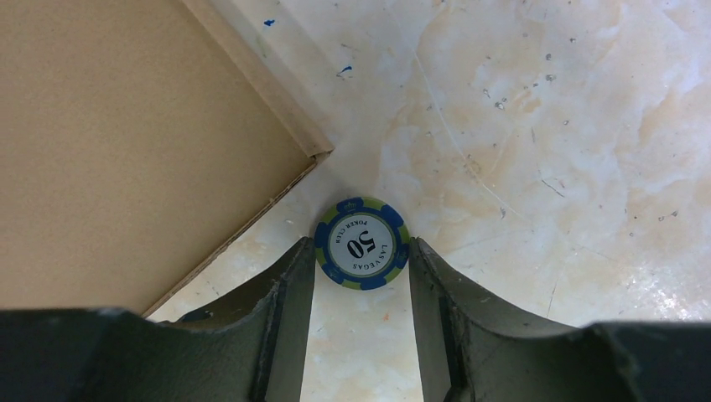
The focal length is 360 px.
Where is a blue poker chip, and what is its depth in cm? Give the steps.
Pixel: (361, 236)
Edges: (362, 197), (362, 289)
Span in pixels = 289 − 197 = 92 px
True span ≈ 3.8 cm
Distance from the camera = focal length × true span ÷ span in pixels = 360 × 3.8 ÷ 92 = 14.9 cm
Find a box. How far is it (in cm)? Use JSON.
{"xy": [161, 140], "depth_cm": 14.7}
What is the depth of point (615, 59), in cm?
13.5
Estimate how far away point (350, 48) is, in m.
0.139
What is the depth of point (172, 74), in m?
0.142
